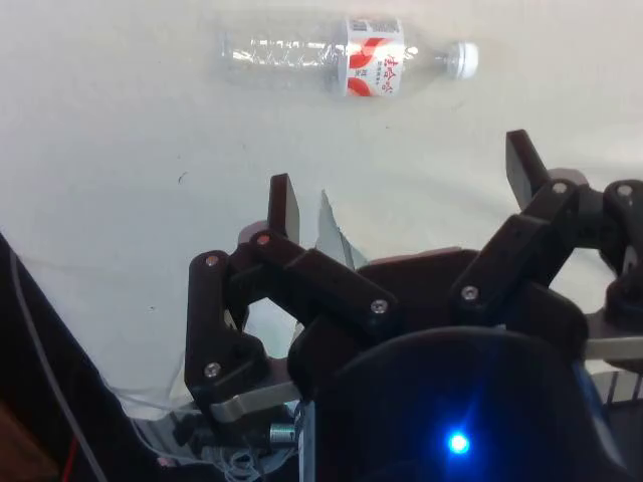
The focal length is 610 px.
- If a laser pointer's dot moved from the white cap at x=463, y=52 to the bottle at x=288, y=50 on a screen displaying this picture, would it travel right or left?
= left
- Keeping the bottle at x=288, y=50 visible while masking the white cap at x=463, y=52, from which side of the image should a card slide in: left or right?
= right
